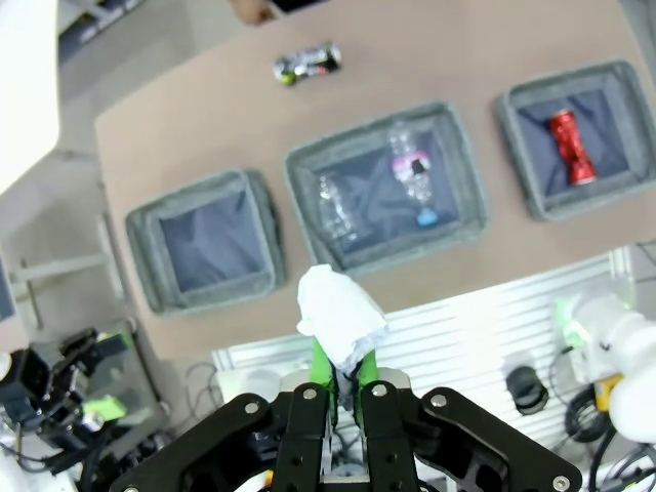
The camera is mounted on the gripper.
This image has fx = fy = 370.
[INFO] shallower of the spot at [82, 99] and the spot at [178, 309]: The spot at [178, 309].
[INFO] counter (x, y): [186, 138]
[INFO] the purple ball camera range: Not in the image.
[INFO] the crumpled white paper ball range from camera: 12.5cm.
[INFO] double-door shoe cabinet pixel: Not in this picture.
